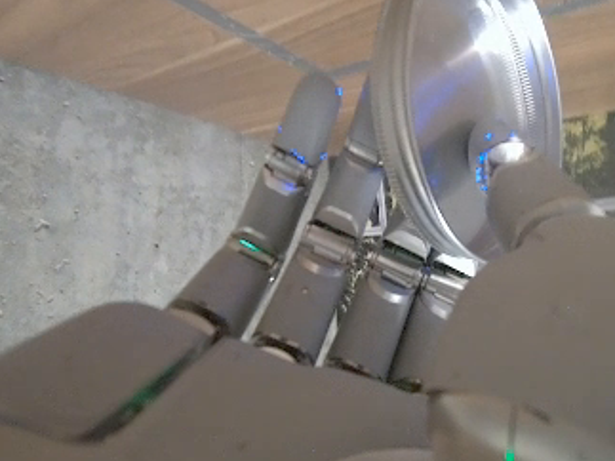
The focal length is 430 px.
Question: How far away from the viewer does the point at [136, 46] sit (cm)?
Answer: 39.5 centimetres

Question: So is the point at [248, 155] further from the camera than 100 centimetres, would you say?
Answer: No

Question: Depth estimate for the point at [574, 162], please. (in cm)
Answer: 47.3 centimetres

